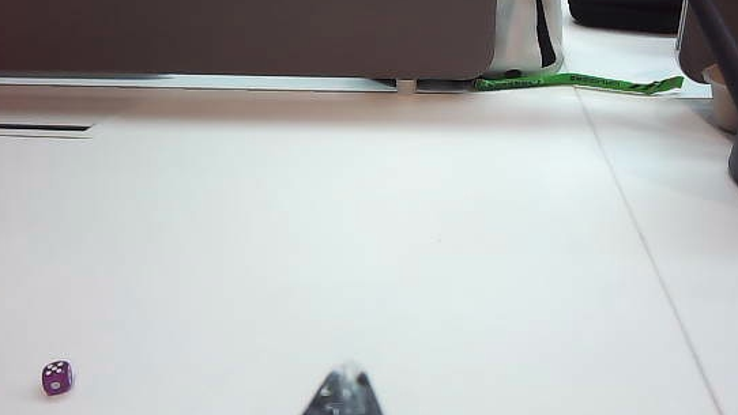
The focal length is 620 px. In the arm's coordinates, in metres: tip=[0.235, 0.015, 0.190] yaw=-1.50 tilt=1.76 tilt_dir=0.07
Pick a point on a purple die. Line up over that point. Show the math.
Purple die: at (57, 378)
Where the gripper would land: below the picture
Offset right in the picture: about -0.176 m
Offset up in the picture: about 0.174 m
Picture right, in the arm's axes = (cos(yaw), sin(yaw)) = (cos(-1.50), sin(-1.50)) = (0.071, -0.997)
Picture up, in the arm's axes = (-sin(yaw), cos(yaw)) = (0.997, 0.071)
Move = offset right * picture right + offset up * picture up = -0.176 * (0.071, -0.997) + 0.174 * (0.997, 0.071) = (0.161, 0.188) m
Target = tip + move = (0.235, 0.015) + (0.161, 0.188) = (0.396, 0.203) m
Distance to move = sqrt(0.161^2 + 0.188^2) = 0.248 m
Lined up to begin with (within 0.02 m)? 0.248 >= 0.02, so no
